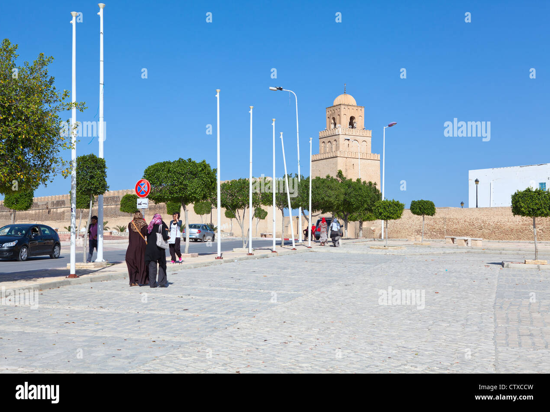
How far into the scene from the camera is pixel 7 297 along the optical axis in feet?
33.8

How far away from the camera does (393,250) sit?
29.2 meters

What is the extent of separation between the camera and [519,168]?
60.6 m

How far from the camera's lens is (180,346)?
6.30 meters

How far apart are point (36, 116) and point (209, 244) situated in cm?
2868

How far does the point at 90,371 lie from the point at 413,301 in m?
6.72

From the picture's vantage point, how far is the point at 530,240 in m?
46.6

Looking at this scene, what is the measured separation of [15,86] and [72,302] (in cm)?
454

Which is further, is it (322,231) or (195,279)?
(322,231)

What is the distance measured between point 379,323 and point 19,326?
507cm

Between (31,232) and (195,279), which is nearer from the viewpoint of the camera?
(195,279)

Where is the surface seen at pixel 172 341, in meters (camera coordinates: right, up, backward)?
(-1.25, -1.64, -6.63)

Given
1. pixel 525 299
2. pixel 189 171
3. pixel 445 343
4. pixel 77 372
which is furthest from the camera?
pixel 189 171

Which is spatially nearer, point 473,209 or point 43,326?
point 43,326

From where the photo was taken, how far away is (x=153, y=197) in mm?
21775

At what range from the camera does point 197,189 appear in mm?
21543

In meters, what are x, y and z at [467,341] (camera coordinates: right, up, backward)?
(2.37, -1.67, -6.73)

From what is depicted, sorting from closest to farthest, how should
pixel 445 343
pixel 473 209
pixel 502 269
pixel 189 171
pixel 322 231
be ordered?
1. pixel 445 343
2. pixel 502 269
3. pixel 189 171
4. pixel 322 231
5. pixel 473 209

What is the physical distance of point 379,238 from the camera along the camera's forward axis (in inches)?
2081

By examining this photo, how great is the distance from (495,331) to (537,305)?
2.89 m

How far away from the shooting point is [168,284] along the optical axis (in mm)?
12974

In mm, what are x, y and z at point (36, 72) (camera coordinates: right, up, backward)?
(-5047, 2839, -11572)
